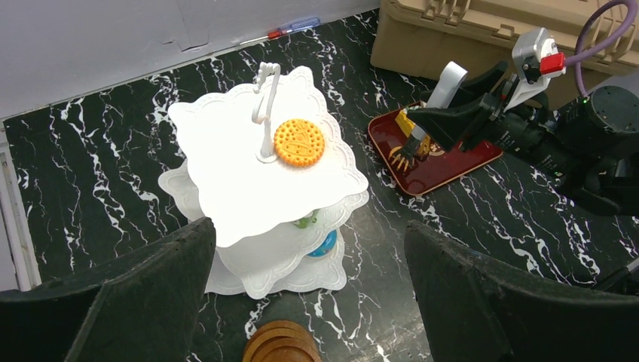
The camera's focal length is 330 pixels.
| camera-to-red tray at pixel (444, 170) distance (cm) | 61.3 |
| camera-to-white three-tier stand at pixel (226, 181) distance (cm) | 28.9 |
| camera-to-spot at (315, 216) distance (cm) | 41.1 |
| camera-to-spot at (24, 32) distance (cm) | 48.3 |
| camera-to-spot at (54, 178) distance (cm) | 53.1 |
